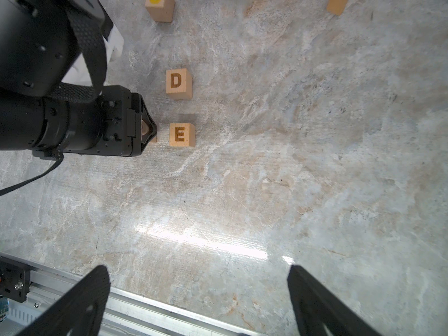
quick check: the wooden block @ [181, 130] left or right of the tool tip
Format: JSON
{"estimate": "left"}
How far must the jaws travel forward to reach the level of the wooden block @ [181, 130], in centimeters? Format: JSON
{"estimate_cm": 19.0}
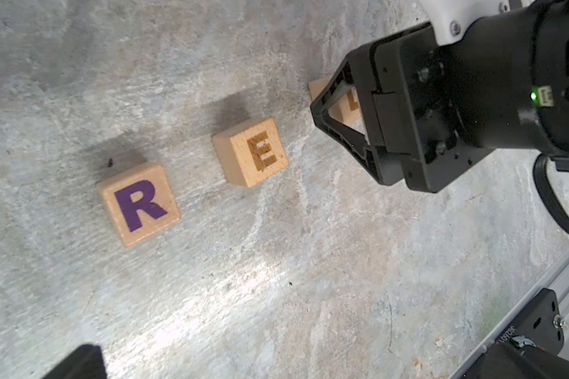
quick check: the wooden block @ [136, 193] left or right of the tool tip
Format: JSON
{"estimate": "left"}
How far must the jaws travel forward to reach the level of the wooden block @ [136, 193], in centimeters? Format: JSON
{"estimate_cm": 9.8}
